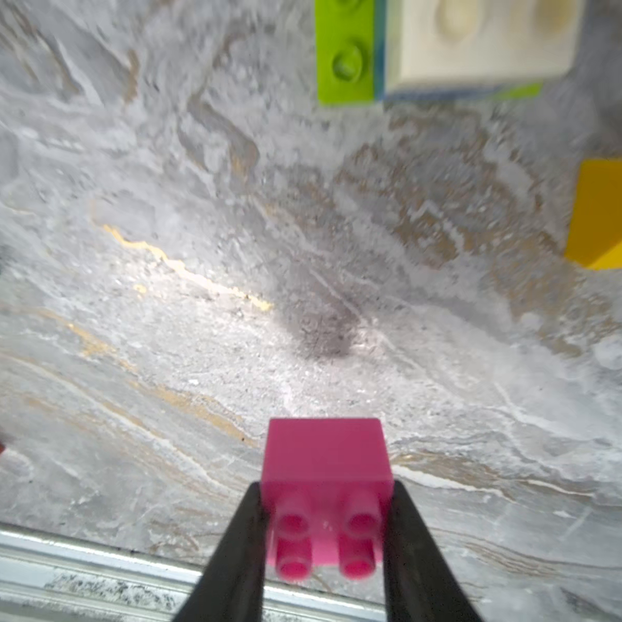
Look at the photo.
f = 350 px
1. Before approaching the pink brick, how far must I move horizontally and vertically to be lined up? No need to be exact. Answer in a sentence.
That's 1 mm to the left and 17 mm up.
